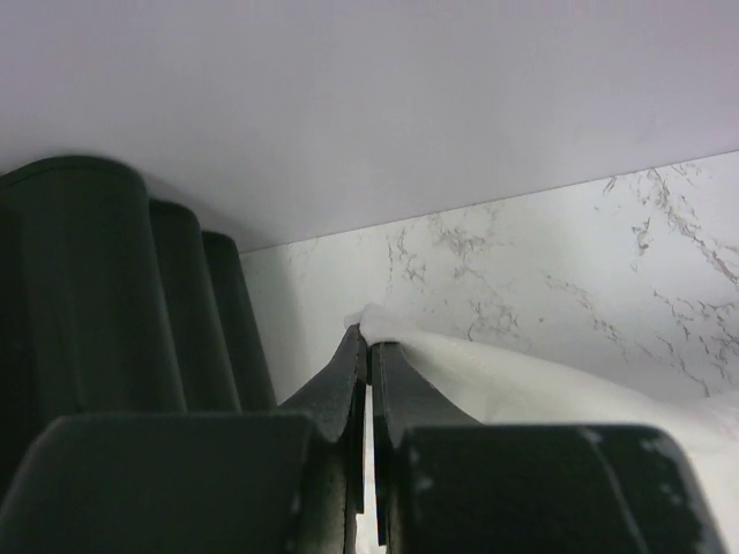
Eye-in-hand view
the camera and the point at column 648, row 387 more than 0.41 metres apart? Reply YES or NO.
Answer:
NO
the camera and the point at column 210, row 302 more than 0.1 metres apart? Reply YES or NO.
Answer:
YES
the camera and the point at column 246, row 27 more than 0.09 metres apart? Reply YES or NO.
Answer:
YES
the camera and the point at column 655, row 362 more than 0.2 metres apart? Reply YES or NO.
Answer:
YES
